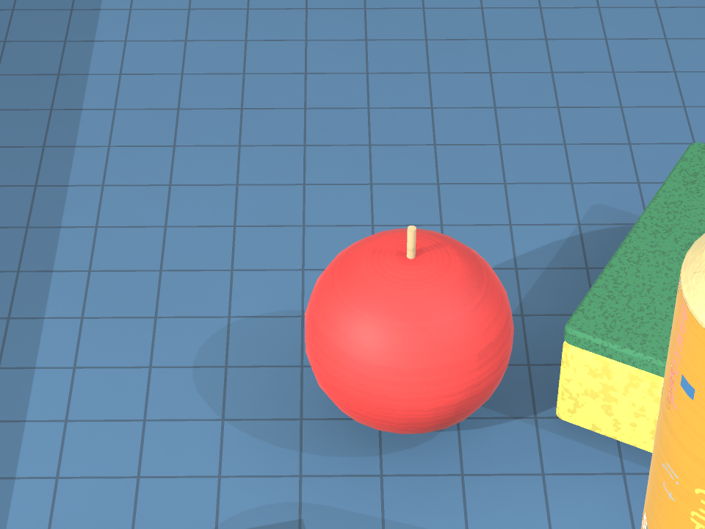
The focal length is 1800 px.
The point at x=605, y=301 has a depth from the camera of 527 mm.
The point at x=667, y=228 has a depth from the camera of 554 mm.
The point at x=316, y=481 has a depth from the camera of 522 mm.
